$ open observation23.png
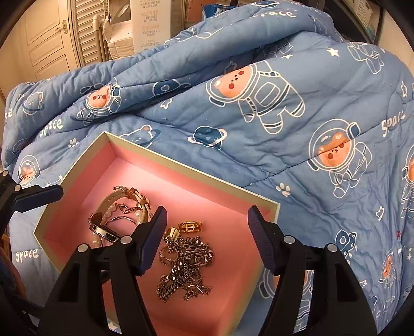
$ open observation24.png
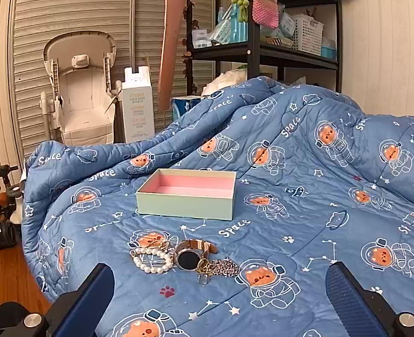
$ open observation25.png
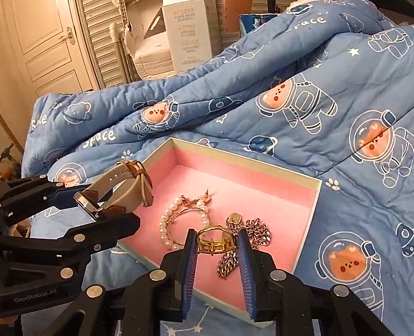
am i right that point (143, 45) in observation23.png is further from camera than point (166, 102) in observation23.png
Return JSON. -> {"value": true}
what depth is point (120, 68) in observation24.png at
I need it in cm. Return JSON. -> {"value_cm": 171.0}
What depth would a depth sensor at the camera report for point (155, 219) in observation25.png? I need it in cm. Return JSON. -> {"value_cm": 24.5}
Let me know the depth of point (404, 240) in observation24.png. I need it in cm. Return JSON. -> {"value_cm": 37.6}
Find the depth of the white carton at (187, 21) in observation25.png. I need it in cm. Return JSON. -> {"value_cm": 46.0}
